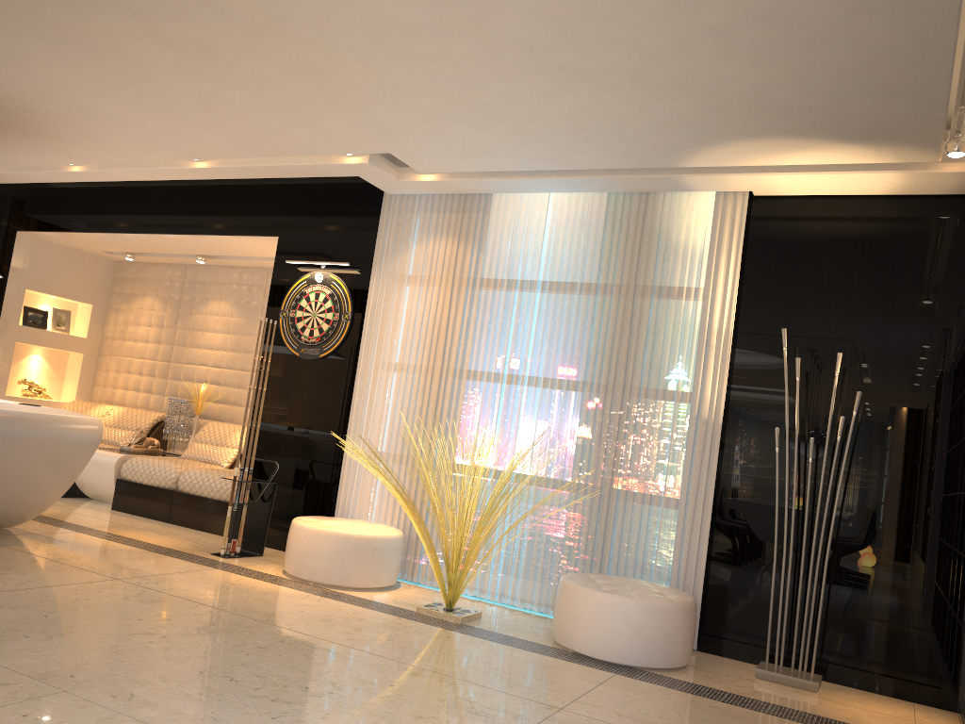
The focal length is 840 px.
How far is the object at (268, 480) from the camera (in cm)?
573.5
